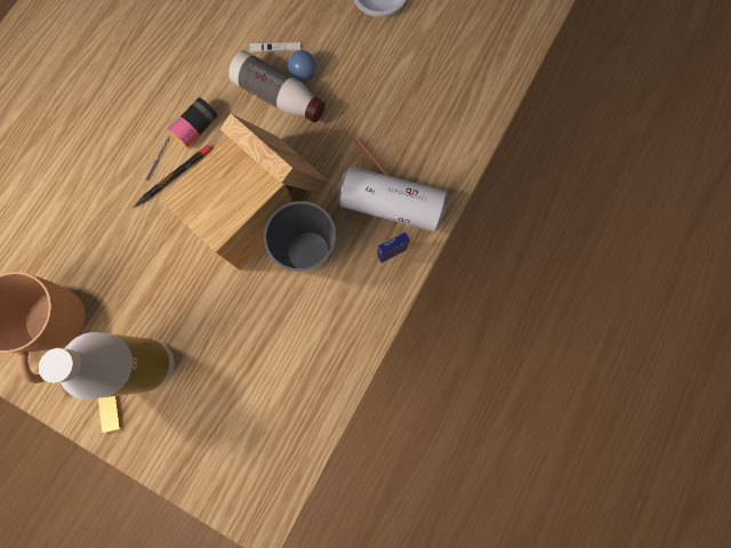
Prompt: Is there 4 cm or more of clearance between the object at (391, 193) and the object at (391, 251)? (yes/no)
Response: No.

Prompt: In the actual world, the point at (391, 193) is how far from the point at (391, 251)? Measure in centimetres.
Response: 7

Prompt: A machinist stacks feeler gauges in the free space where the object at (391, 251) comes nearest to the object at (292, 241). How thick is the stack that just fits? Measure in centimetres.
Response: 5

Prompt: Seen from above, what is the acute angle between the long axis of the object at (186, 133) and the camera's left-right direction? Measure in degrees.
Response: 50

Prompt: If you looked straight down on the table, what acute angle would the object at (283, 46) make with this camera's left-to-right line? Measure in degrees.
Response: 1

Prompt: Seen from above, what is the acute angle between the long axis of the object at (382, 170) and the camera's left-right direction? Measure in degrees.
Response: 52

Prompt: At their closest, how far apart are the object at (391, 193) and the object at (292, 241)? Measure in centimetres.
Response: 4

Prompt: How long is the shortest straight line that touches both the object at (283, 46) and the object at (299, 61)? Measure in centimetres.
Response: 2

